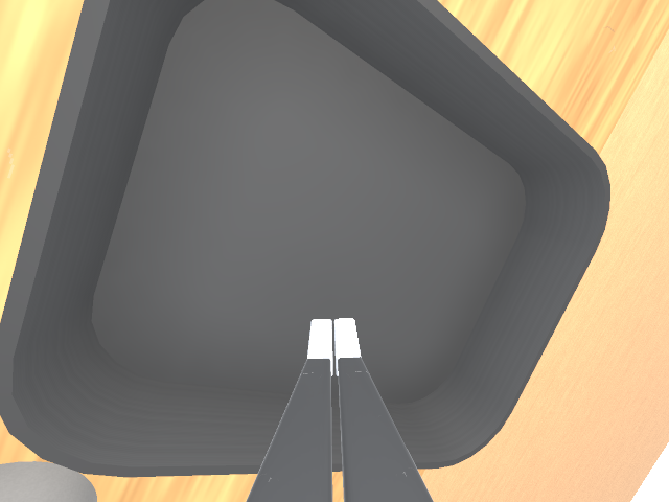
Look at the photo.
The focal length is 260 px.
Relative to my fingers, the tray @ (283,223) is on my left.
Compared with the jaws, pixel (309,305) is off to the left.
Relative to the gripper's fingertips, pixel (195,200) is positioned 53 mm to the left, 52 mm up and 9 mm forward.
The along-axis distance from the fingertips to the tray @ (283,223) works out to 19 mm.
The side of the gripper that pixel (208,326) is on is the left.
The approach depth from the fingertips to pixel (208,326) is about 6 mm.
